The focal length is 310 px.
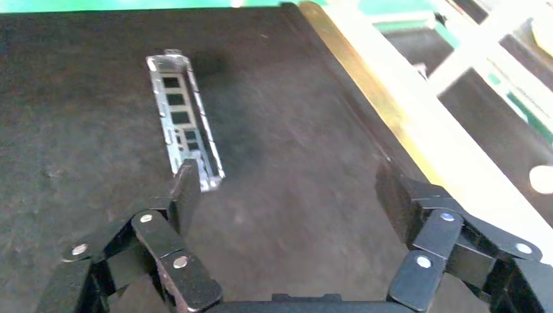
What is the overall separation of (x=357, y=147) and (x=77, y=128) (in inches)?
9.69

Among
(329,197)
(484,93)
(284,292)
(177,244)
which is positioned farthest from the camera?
(484,93)

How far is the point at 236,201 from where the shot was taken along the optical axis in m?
0.24

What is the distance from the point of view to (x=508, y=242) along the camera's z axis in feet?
0.33

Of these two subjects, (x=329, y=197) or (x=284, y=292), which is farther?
(x=329, y=197)

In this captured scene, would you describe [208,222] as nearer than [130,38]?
Yes

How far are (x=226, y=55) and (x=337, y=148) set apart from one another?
147 mm

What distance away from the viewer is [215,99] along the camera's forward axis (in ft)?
0.93

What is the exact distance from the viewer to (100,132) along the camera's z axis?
228mm

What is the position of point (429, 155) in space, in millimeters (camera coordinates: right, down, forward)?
(169, -1, 346)

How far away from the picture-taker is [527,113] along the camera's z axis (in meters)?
1.32

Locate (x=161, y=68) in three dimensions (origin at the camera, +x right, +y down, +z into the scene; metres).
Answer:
(-0.105, -0.080, 0.280)

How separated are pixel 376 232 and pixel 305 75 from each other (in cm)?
18.0

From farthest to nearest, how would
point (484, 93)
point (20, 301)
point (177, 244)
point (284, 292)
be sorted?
1. point (484, 93)
2. point (284, 292)
3. point (20, 301)
4. point (177, 244)

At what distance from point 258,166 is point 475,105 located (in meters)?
1.22

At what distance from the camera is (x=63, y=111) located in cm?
22.6

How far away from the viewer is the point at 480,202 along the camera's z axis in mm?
386

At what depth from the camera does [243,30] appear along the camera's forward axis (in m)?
0.35

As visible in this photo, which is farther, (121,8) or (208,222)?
(121,8)

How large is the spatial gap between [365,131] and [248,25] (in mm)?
178

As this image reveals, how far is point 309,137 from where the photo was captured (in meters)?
0.30

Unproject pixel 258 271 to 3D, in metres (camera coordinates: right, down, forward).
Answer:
(-0.012, 0.081, 0.218)

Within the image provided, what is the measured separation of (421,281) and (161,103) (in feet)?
0.78
